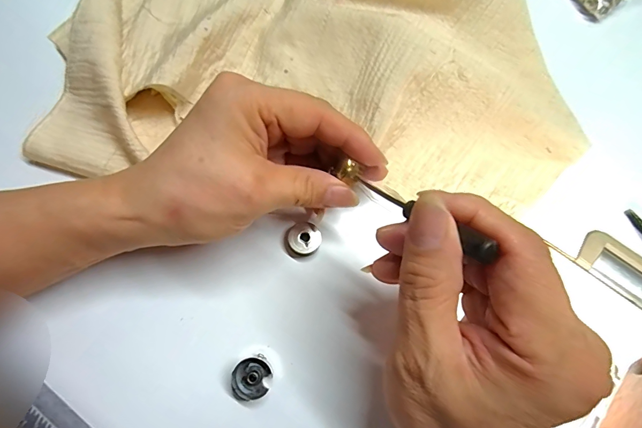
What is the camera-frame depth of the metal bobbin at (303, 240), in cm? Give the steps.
Edges: (284, 240), (321, 240)
Actual size across the view: about 2.4 cm
Size in the image = 321 - 284 = 37 px
Focal length: about 370 px
Distance = focal length * actual size / size in the image = 370 * 2.4 / 37 = 24.0 cm
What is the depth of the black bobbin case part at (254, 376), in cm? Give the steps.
Edges: (251, 356), (251, 402)
Actual size across the view: about 2.6 cm
Size in the image = 402 - 356 = 46 px
Distance = focal length * actual size / size in the image = 370 * 2.6 / 46 = 20.9 cm
